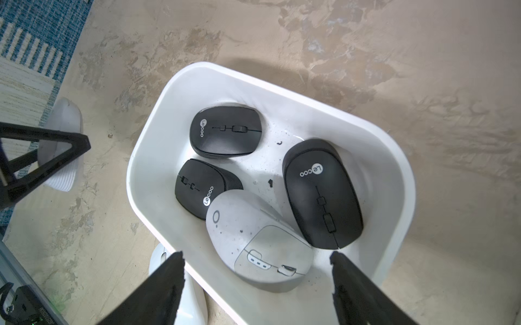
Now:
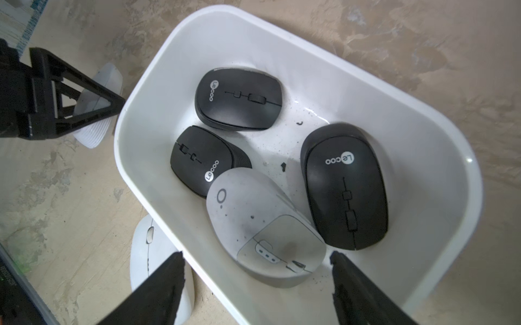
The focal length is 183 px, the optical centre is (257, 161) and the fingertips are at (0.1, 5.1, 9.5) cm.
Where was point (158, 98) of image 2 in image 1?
[159, 142]
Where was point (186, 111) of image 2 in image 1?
[184, 148]
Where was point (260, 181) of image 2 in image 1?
[246, 199]
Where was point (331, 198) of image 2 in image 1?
[310, 205]
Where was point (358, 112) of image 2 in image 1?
[321, 129]
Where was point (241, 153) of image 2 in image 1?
[232, 176]
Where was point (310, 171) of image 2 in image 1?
[289, 184]
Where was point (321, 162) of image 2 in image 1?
[297, 176]
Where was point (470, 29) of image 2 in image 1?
[410, 42]
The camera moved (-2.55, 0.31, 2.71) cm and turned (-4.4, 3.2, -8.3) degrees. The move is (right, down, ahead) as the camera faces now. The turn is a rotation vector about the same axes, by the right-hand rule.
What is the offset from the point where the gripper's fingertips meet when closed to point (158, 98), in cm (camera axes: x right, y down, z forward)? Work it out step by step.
In image 1: (159, 142)
Lens distortion: small, but non-square pixels can throw off triangulation
Depth: about 18.8 cm
Right of the camera: about -10.2 cm
Down from the camera: about -6.0 cm
Offset = (right, down, depth) - fingertips = (-10.2, -6.0, 18.8) - (0.1, 5.1, 9.5) = (-10.3, -11.1, 9.3) cm
Would the fingertips close on that exact spot? no
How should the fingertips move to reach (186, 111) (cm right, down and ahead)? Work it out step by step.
In image 1: (184, 148)
Lens distortion: small
Corrected for the turn = (184, 148) rotated by (4.4, -3.2, 8.3) degrees = (175, 122)
Parallax in x = 175 - 186 = -11 px
Pixels from centre = 175 - 257 = -82 px
Depth = (focal length * move right - pixels from centre * move ahead) / parallax = (183 * (-2.55) - (-82) * 2.71) / (-11) = (-466.65 - (-222.22)) / (-11) = -244.43 / (-11) = 22.2 cm
Right of the camera: about -8.6 cm
Down from the camera: about -5.6 cm
Offset = (right, down, depth) - fingertips = (-8.6, -5.6, 22.2) - (0.1, 5.1, 9.5) = (-8.7, -10.7, 12.7) cm
Would the fingertips close on that exact spot? no
